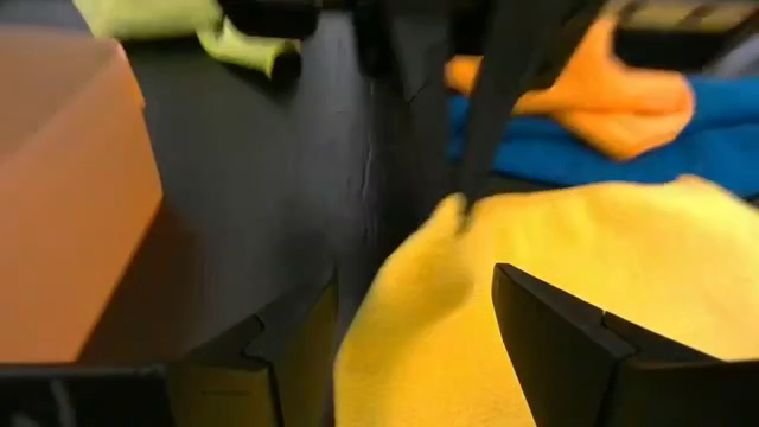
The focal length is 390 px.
[request] Moving the yellow towel at column 646, row 248 the greatest distance sideways to touch a side border, which border, right or left, would it touch?
[reply] left
[request] Could the gripper sweep through the whole left half of the photo and hit the part of the blue towel at column 541, row 154?
[reply] no
